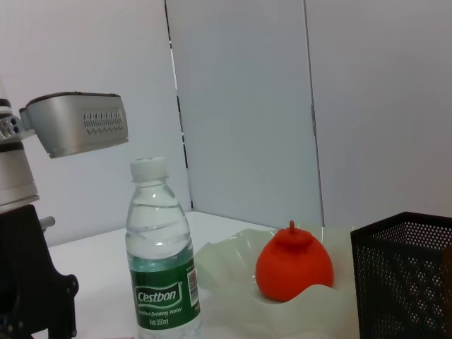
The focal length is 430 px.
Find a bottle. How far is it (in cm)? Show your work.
Location: (163, 271)
Opposite edges: (127, 254), (192, 246)
Apparent size = √((192 - 127)² + (254 - 246)²) = 65 px
Actual size ≈ 6.0 cm
Depth = focal length × actual size / apparent size = 430 × 6.0 / 65 = 39.7 cm
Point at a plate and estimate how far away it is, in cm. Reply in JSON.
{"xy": [226, 265], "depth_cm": 51.0}
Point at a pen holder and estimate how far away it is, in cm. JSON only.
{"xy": [406, 276], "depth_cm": 29.4}
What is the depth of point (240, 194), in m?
0.840
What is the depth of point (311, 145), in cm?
66.4
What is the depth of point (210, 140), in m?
0.895
